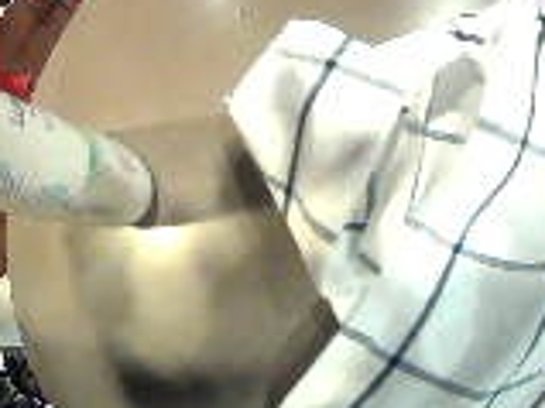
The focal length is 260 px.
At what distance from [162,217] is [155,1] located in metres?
0.199

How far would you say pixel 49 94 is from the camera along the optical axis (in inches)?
8.07

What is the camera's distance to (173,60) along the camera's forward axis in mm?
165

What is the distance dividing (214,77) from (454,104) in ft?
0.464

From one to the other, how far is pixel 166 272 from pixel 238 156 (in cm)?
8.4

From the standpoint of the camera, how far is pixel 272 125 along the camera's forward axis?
0.358ft

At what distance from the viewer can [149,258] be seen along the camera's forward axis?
16.0 centimetres

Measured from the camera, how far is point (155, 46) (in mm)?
170

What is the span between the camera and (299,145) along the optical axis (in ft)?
0.325

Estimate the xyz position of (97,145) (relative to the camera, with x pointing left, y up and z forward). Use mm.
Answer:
(94, 25, 119)

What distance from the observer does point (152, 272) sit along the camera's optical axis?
0.522ft

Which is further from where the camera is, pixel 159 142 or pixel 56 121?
pixel 159 142

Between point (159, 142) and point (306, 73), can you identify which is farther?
point (159, 142)

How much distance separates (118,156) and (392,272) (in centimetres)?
14.9

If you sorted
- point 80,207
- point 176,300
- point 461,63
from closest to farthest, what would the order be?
1. point 461,63
2. point 80,207
3. point 176,300

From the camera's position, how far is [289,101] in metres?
0.101

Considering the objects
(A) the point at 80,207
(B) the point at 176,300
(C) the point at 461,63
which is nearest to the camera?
(C) the point at 461,63

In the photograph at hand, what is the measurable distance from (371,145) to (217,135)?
9.9 centimetres

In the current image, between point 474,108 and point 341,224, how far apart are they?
0.078 m

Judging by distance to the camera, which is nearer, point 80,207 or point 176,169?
point 80,207

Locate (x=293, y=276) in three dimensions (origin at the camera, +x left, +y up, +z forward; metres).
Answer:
(-0.011, -0.037, 0.140)

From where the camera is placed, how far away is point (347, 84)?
87 millimetres

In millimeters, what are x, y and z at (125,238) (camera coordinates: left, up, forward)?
(97, -29, 166)
